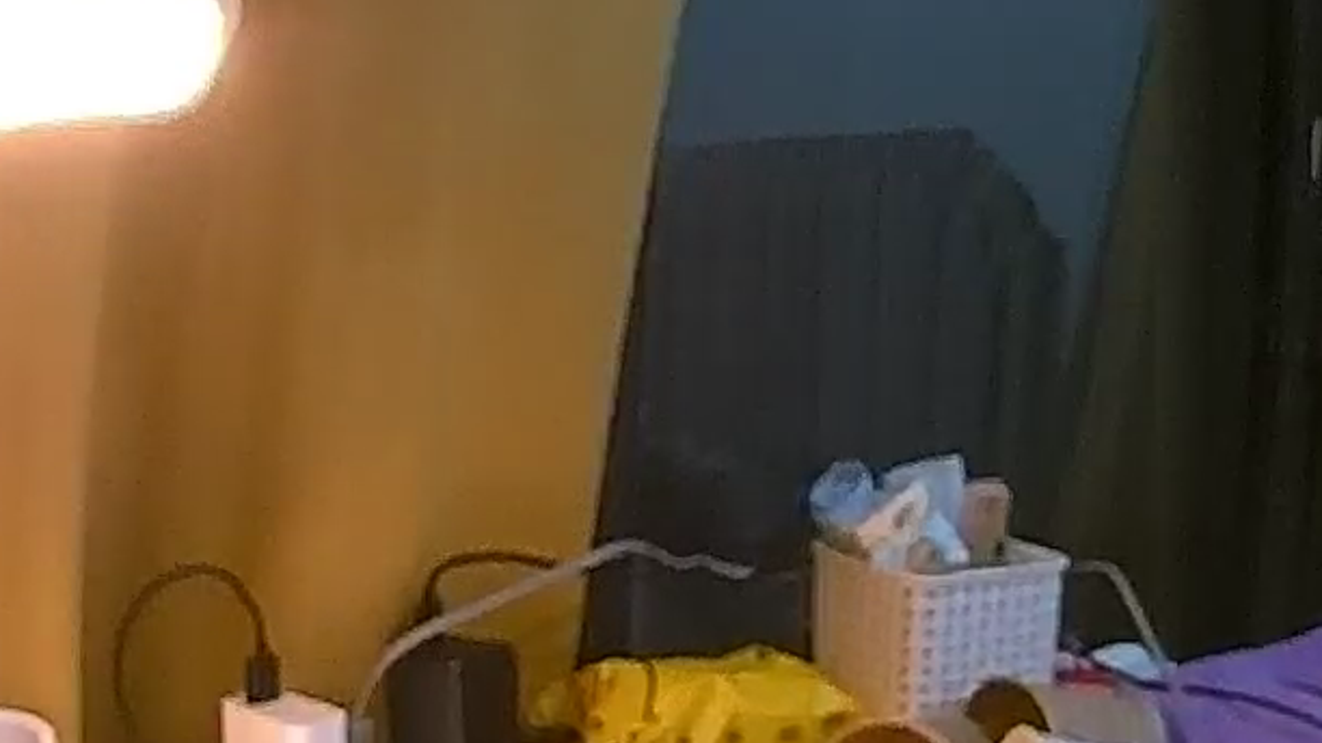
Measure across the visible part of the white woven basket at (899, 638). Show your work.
Real size ≈ 12.2 cm
Edge pixels: (812, 632), (1058, 627)
Size in the image = sqrt((1058 - 812)^2 + (632 - 627)^2) = 246 px
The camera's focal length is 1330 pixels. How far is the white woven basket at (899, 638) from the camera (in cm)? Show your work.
Distance = focal length * real size / size in the image = 1330 * 12.2 / 246 = 66.0 cm
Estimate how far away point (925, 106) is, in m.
1.077
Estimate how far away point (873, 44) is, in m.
1.029
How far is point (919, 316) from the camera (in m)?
1.077
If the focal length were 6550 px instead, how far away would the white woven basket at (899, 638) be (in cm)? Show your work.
Distance = focal length * real size / size in the image = 6550 * 12.2 / 246 = 324.8 cm
